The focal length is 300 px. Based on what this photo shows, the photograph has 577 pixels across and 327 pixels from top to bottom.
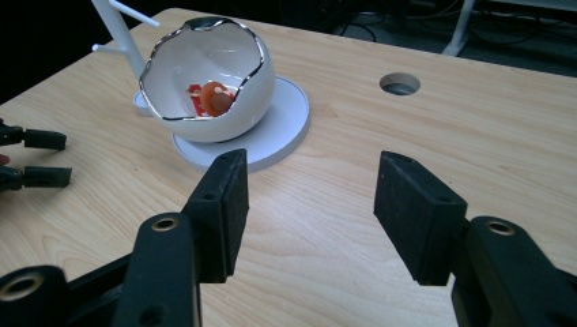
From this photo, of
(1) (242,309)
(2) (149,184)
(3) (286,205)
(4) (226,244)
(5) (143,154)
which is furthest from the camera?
(5) (143,154)

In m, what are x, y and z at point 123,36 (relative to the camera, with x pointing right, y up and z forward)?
(-0.192, 0.148, 0.342)

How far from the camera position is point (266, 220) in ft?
0.903

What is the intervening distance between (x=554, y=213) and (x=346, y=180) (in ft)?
0.567

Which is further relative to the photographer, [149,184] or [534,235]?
[149,184]

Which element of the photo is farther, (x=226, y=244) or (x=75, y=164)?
(x=75, y=164)

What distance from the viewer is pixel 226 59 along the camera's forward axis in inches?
13.73

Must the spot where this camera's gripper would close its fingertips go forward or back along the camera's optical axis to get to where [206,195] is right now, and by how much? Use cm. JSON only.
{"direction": "back", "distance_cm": 3.6}

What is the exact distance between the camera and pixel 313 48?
0.461 metres

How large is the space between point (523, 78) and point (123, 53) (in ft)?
1.581

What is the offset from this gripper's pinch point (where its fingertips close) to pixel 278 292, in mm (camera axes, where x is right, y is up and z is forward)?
(-16, -95, 120)

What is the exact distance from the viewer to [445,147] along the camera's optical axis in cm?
30.2

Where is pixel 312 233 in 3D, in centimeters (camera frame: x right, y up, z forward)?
(2.1, -6.2, 26.0)

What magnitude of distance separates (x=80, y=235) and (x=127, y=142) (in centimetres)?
12.8

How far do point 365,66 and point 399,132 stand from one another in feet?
0.446

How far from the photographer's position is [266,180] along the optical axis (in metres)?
0.305

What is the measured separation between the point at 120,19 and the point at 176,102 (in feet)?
0.365

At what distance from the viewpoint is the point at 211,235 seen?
0.246ft

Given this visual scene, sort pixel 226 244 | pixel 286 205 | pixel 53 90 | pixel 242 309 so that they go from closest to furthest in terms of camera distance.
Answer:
pixel 226 244 < pixel 242 309 < pixel 286 205 < pixel 53 90

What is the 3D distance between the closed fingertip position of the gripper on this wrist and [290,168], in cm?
19.9

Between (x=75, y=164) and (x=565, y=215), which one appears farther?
(x=75, y=164)

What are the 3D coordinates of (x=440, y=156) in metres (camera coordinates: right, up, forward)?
(0.153, 0.007, 0.296)

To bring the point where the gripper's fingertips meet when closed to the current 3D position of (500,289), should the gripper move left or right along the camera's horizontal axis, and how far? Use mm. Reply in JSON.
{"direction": "right", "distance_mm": 29}

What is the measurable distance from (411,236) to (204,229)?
0.056 metres

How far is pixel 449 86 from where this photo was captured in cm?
36.2

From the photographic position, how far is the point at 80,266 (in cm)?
27.0

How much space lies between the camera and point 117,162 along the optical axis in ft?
1.156
